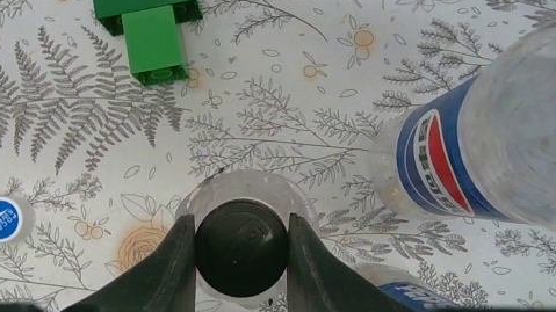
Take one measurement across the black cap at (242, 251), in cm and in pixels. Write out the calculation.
True size ≈ 2.9 cm
Edge pixels: (242, 200), (242, 296)
Size in the image = 296 − 200 = 96 px
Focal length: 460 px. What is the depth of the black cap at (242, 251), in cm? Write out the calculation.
Distance from the camera = focal length × true size ÷ size in the image = 460 × 2.9 ÷ 96 = 13.9 cm
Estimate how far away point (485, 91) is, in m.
0.145
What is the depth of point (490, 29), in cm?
30.3
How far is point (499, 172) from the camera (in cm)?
14.1
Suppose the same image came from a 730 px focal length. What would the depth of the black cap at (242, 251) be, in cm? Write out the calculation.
Distance from the camera = focal length × true size ÷ size in the image = 730 × 2.9 ÷ 96 = 22.1 cm
